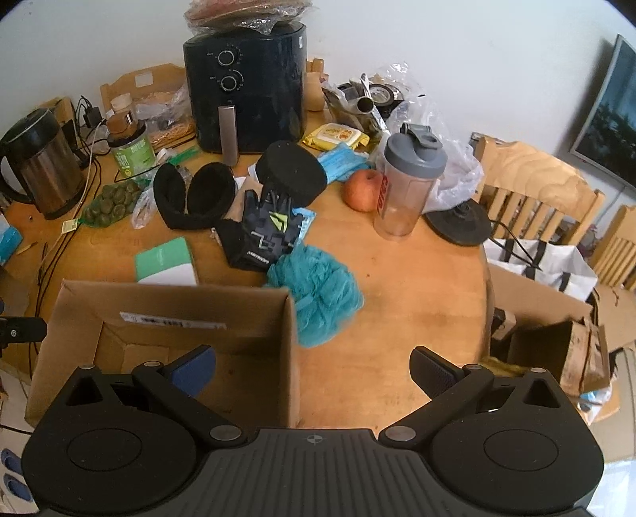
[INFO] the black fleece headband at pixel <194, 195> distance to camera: 492 mm.
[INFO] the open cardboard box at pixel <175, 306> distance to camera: 256 mm.
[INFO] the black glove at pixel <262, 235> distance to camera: 447 mm.
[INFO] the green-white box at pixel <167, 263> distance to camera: 385 mm.
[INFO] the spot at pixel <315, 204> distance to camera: 527 mm.
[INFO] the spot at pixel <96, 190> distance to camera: 556 mm.
